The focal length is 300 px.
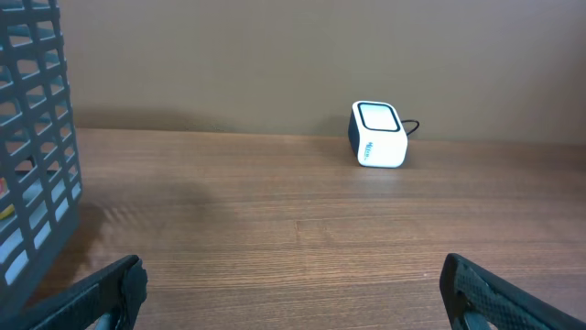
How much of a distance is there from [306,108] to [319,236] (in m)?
0.34

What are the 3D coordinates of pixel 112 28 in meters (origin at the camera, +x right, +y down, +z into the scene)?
(-0.319, -0.241, 0.518)

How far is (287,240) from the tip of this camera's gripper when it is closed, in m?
0.27

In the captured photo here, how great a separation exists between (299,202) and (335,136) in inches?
11.10

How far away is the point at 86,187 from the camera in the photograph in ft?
1.36

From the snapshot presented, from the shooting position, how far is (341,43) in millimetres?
576

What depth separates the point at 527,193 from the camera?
0.52 meters

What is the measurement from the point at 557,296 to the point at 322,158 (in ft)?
1.21

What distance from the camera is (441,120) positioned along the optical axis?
0.68 m

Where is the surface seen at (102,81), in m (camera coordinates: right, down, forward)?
(-0.362, -0.160, 0.557)

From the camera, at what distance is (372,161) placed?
0.54 metres

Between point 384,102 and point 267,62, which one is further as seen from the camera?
point 384,102

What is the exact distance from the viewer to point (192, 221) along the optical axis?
1.226 ft

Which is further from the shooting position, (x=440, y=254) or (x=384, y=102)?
(x=384, y=102)

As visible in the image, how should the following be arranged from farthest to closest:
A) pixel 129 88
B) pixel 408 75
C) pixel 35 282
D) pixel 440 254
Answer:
pixel 408 75
pixel 129 88
pixel 440 254
pixel 35 282

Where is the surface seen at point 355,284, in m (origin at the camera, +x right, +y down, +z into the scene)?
(0.066, 0.125, 0.312)

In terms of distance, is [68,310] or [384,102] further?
[384,102]

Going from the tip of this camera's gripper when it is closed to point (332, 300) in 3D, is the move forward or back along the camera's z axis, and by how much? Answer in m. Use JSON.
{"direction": "forward", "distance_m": 0.197}

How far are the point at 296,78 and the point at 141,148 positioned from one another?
0.32m

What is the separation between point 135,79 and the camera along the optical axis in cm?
56.3

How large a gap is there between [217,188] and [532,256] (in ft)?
1.41

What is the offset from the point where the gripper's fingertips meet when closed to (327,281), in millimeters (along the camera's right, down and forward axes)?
(37, 89, 217)

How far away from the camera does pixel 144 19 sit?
0.52m

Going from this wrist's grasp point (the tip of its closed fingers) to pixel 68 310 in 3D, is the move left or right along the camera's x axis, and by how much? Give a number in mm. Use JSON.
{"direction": "left", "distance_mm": 49}

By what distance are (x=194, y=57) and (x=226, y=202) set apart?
0.31 metres

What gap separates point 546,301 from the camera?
0.32 metres

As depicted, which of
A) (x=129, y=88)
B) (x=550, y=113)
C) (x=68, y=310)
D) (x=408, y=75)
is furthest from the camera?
(x=550, y=113)
